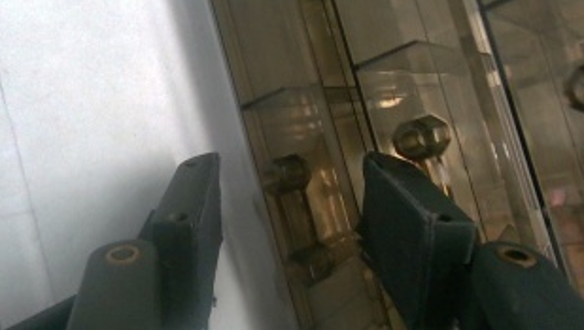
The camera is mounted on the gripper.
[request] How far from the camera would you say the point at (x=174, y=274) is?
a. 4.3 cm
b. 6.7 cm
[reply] b.
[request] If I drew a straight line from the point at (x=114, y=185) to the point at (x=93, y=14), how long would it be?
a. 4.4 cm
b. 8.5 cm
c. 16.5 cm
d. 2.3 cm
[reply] a.
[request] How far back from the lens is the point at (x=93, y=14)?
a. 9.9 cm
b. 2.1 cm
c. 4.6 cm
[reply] a.
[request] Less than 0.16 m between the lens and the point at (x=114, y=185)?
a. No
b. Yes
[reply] b.
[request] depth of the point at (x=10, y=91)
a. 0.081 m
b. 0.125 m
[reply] a.
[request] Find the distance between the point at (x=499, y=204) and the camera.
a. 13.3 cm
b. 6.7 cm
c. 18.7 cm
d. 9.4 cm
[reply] d.
